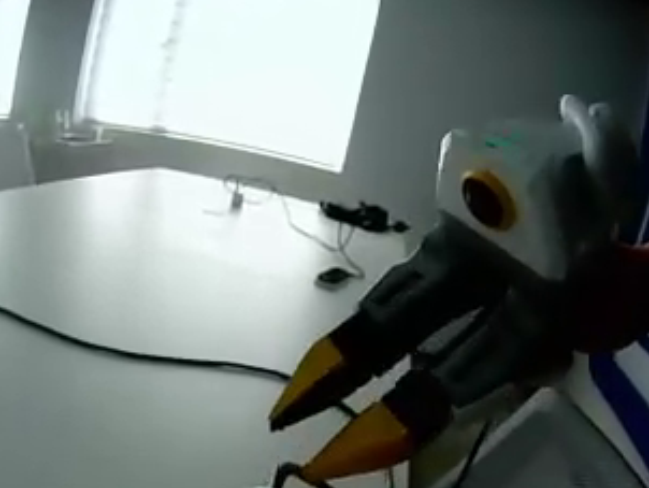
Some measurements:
<question>Please tell me the depth of the spot at pixel [351, 13] as seen from the camera.
[A] 2.23 m [B] 1.53 m</question>
<answer>A</answer>
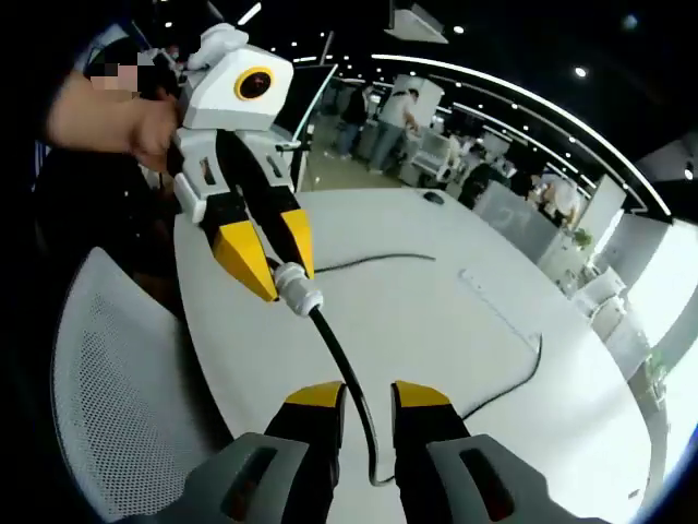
<question>Please tell me the depth of the gland at pixel [297, 287] as seen from the camera.
[A] 0.61 m [B] 0.12 m [C] 0.36 m [D] 0.21 m</question>
<answer>B</answer>
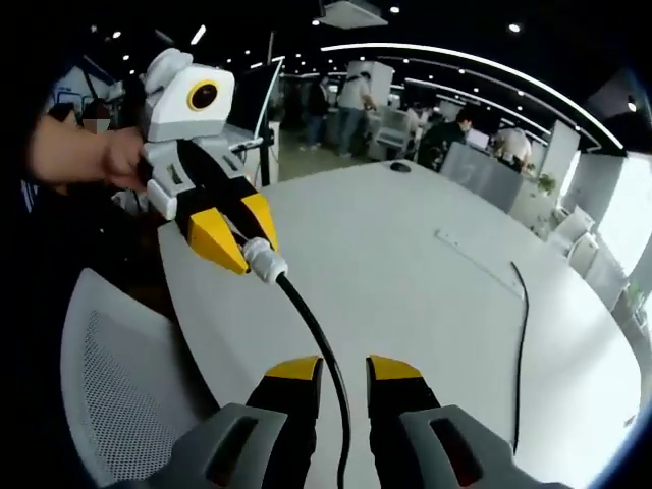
<question>Please tell me the depth of the gland at pixel [262, 260] as seen from the camera.
[A] 0.12 m [B] 0.08 m [C] 0.28 m [D] 0.19 m</question>
<answer>A</answer>
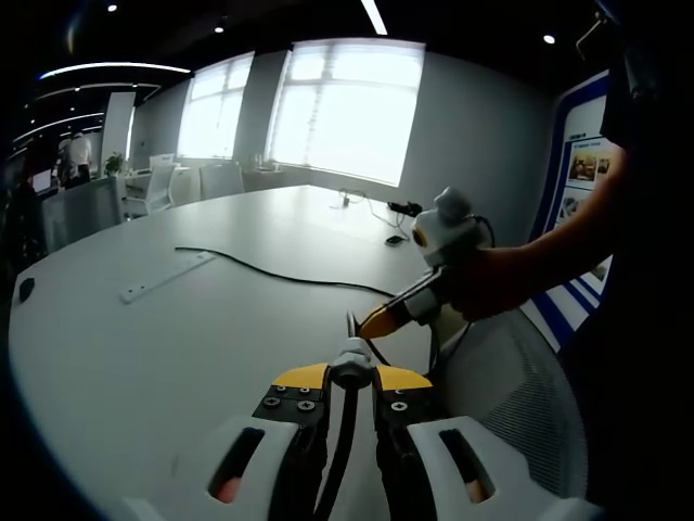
<question>Please tell me the depth of the gland at pixel [352, 364] as seen from the camera.
[A] 0.20 m [B] 0.03 m [C] 0.06 m [D] 0.11 m</question>
<answer>D</answer>
